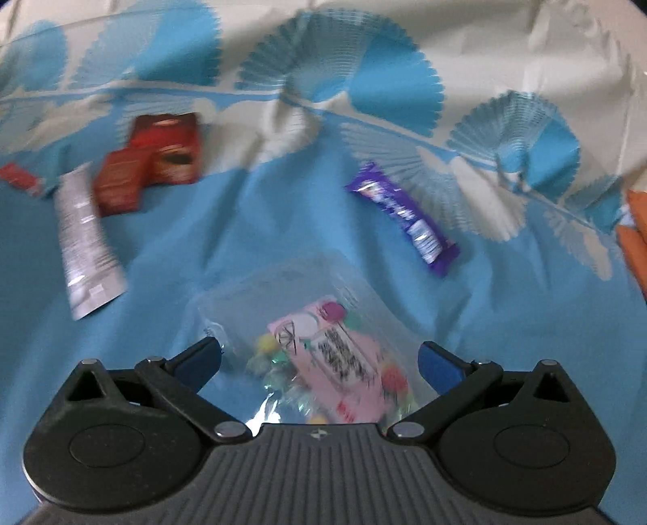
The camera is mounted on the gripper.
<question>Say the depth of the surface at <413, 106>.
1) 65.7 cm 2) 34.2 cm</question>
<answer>2</answer>
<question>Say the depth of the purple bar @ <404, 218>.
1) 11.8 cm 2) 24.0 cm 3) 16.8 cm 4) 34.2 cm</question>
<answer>2</answer>
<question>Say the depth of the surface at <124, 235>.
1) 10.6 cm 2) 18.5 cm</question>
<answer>2</answer>
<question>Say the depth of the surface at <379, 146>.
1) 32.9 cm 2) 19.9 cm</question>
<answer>1</answer>
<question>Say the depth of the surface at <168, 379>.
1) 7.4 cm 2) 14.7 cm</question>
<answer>1</answer>
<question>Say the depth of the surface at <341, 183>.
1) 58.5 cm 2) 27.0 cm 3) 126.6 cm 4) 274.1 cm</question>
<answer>2</answer>
